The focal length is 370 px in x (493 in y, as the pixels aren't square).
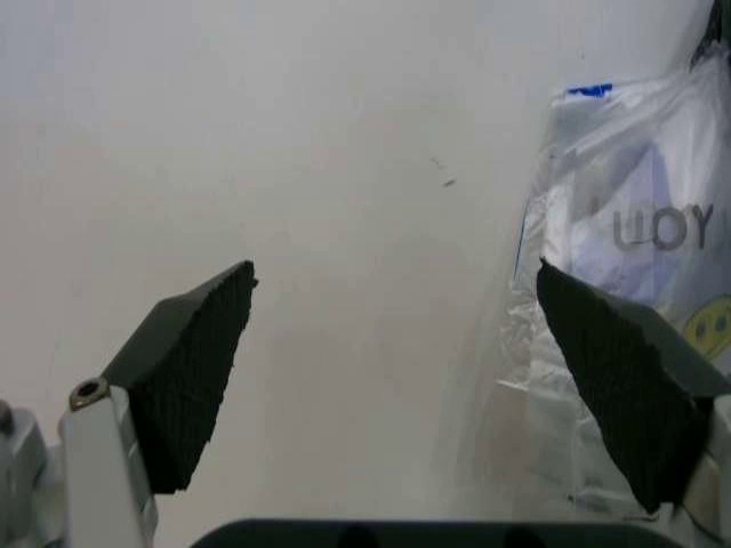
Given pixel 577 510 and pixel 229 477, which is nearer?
pixel 577 510

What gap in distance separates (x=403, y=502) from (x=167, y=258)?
352mm

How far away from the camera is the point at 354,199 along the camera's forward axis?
14.19 inches

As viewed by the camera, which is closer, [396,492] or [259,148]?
[259,148]

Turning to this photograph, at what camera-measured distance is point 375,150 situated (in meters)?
0.350

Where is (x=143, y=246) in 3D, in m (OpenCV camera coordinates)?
(-0.211, -0.022, 0.354)

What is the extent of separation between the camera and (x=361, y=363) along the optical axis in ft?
1.346

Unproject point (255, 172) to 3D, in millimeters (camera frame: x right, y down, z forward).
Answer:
(-101, -73, 345)

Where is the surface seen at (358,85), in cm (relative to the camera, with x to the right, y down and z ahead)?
(-0.5, -13.0, 33.3)

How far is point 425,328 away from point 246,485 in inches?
10.13

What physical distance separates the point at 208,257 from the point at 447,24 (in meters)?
0.276

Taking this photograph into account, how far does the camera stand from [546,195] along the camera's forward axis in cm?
36.7

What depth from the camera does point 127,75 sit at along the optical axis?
1.026 ft

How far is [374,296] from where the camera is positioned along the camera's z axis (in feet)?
1.280

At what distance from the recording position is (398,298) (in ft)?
1.291

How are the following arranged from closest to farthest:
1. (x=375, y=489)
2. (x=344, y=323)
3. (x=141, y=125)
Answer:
1. (x=141, y=125)
2. (x=344, y=323)
3. (x=375, y=489)

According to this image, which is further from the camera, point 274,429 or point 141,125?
point 274,429

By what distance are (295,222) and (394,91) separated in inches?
5.14

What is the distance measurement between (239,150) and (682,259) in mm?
406

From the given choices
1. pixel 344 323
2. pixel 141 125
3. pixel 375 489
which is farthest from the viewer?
pixel 375 489

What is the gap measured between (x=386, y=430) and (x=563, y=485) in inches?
7.34

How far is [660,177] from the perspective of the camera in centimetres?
33.8

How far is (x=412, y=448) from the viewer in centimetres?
44.7
